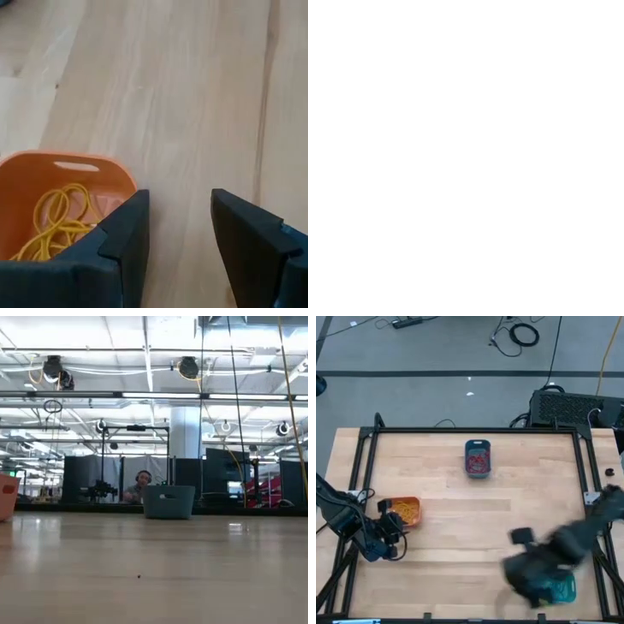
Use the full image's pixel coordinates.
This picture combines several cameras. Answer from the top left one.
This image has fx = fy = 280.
<question>Based on the hand-eye camera, up or down to aim at the orange basket near <52, 205>?</question>
<answer>down</answer>
<question>Left or right: where is the orange basket near <52, 205> relative to the jaws?</question>
<answer>left</answer>
<question>Depth of the orange basket near <52, 205> from the viewer?</question>
<answer>approx. 224 millimetres</answer>
